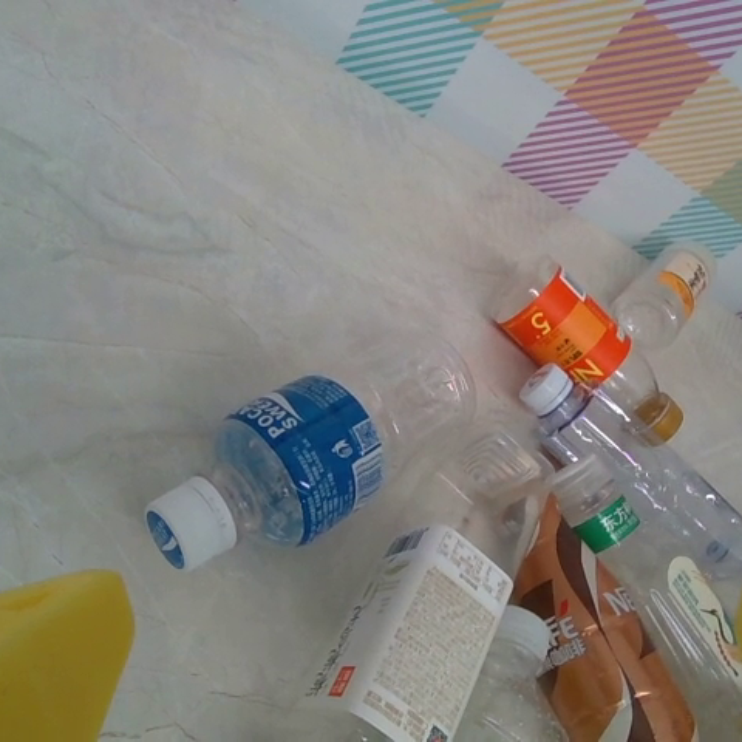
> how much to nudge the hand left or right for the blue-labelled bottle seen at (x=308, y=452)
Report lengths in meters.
left: 0.047
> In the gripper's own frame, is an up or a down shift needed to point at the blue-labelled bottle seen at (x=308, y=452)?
down
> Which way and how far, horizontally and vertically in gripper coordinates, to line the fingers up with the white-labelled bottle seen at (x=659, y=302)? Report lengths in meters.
right: 0.186, down: 0.091
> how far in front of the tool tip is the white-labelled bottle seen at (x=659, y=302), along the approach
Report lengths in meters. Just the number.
0.396
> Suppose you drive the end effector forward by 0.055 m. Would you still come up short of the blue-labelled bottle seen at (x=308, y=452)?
Yes.
